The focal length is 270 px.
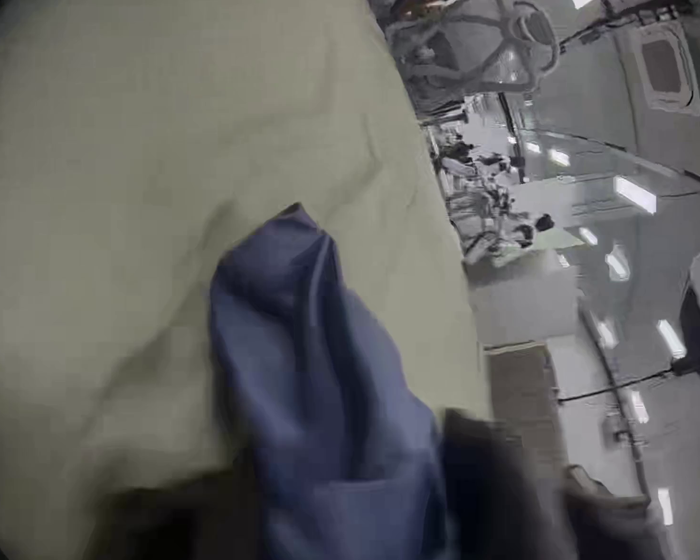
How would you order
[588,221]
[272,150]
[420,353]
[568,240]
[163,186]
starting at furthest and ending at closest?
[588,221] > [568,240] > [420,353] > [272,150] > [163,186]

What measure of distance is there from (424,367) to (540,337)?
377.0 cm

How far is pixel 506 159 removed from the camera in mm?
2985

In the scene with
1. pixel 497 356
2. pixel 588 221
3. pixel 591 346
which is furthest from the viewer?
pixel 591 346

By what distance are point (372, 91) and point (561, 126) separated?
313.83 inches

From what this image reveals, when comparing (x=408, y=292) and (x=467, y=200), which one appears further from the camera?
(x=467, y=200)

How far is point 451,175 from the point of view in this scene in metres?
3.670

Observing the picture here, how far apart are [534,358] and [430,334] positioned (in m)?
1.245

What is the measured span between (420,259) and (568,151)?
25.438 ft

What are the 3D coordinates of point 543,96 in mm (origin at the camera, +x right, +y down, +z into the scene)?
(4835, -5018, 4806)

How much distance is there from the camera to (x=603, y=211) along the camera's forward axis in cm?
404.1

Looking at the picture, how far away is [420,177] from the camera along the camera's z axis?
0.584m

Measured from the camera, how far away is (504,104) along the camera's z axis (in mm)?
5402

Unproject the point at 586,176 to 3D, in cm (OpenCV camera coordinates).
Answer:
(512.0, -245.4, 415.3)

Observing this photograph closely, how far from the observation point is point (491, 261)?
3.448 meters

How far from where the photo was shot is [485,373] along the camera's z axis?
116.7 cm

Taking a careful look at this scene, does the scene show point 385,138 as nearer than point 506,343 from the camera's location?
Yes

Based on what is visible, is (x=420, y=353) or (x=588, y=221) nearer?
(x=420, y=353)

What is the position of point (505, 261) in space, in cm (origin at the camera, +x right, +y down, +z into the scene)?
(216.0, -28.1, 336.8)

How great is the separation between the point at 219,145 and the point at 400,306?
0.695 ft

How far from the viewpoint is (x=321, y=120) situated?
192 millimetres

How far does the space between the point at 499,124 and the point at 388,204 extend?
25.571 feet

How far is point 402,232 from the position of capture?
33.2 cm
